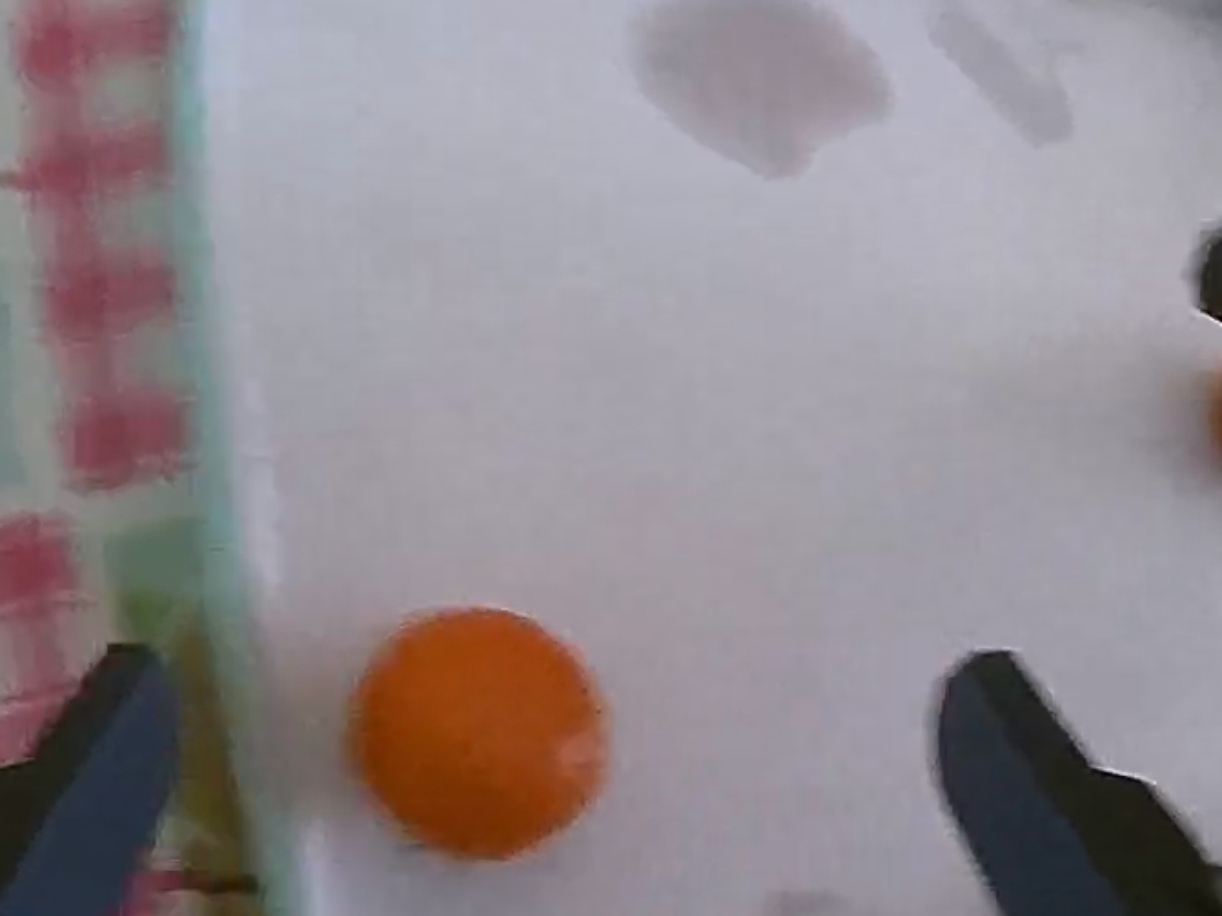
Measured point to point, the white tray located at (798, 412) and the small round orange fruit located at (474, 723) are 89 mm apart.
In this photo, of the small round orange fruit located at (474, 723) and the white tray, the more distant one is the white tray.
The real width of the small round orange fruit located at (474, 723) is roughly 35 mm.
